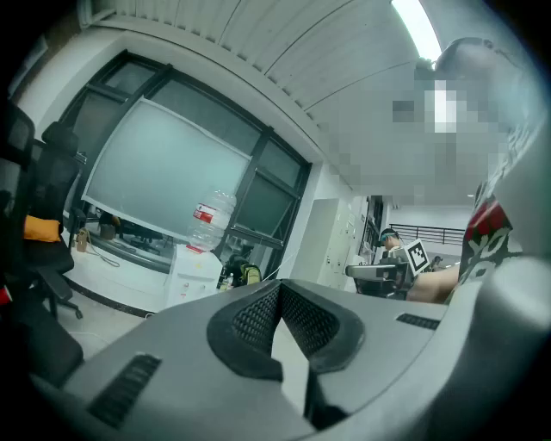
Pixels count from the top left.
The camera is separated from pixel (349,196) by 2.54 m.
The range from the camera to pixel (268,158) is 1.83 m.
In camera coordinates, pixel (351,177) has a depth of 2.42 m.
